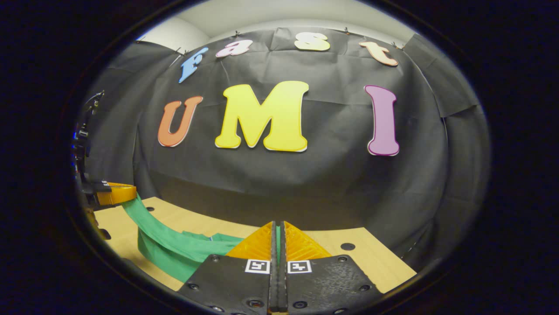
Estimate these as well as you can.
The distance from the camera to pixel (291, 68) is 49 centimeters.
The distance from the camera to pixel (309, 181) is 45 centimeters.
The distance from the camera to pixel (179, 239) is 30 centimeters.
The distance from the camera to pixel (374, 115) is 39 centimeters.
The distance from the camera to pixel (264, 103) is 49 centimeters.
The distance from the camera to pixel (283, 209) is 48 centimeters.
